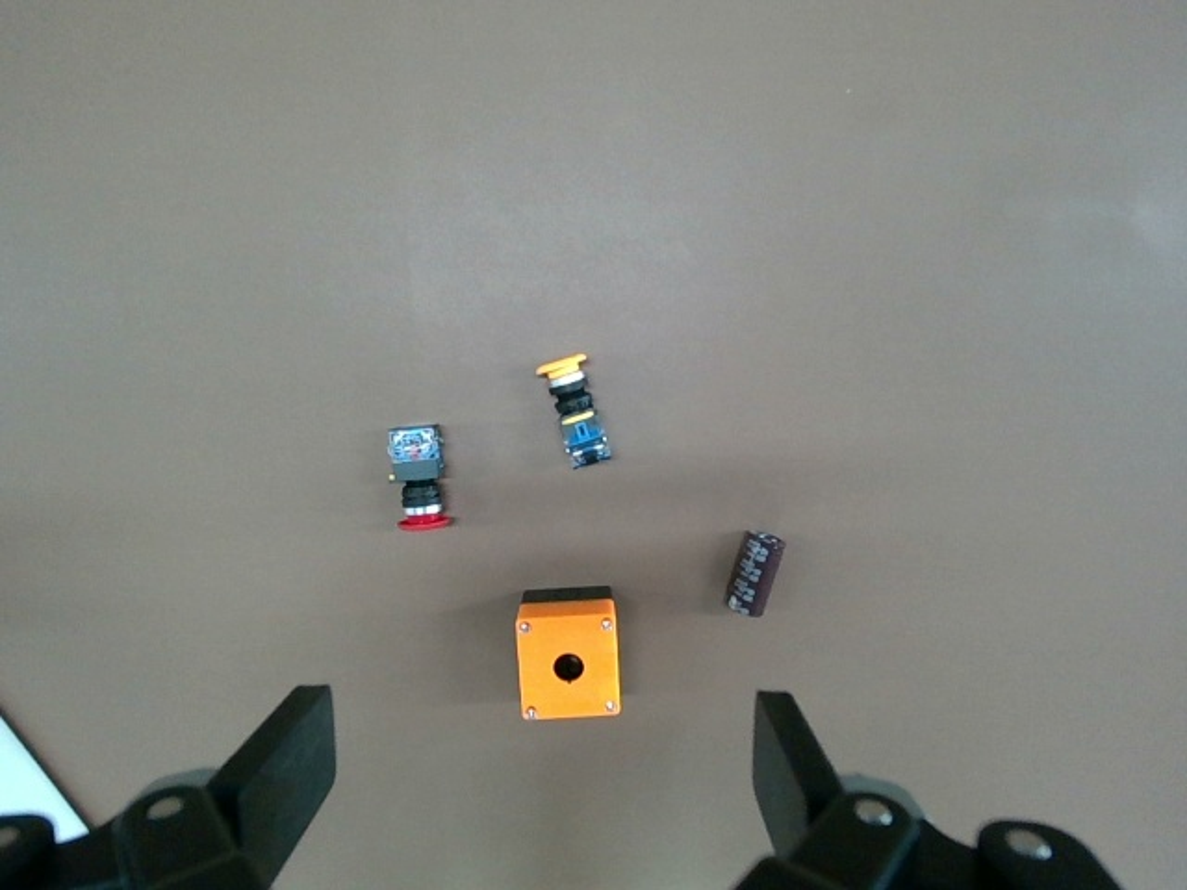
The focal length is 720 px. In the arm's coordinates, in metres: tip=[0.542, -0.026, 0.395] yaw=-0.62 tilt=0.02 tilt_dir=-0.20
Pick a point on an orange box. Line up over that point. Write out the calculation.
Orange box: pixel (566, 625)
Going straight down, the gripper lands at: (572, 469)
Error right in the image ≈ -0.005 m
Error up in the image ≈ -0.105 m
Image right, in the arm's axes = (cos(yaw), sin(yaw)) = (cos(-0.62), sin(-0.62)) = (0.814, -0.581)
Image up, in the arm's axes = (-sin(yaw), cos(yaw)) = (0.581, 0.814)
Move = error right × image right + error up × image up = -0.005 × (0.814, -0.581) + (-0.105) × (0.581, 0.814) = (-0.065, -0.083) m
Goal = tip + move = (0.542, -0.026) + (-0.065, -0.083) = (0.477, -0.109) m
Length of the move = √((-0.065)² + (-0.083)²) = 0.105 m
Lined up already (within 0.02 m)? 0.105 ≥ 0.02, so no
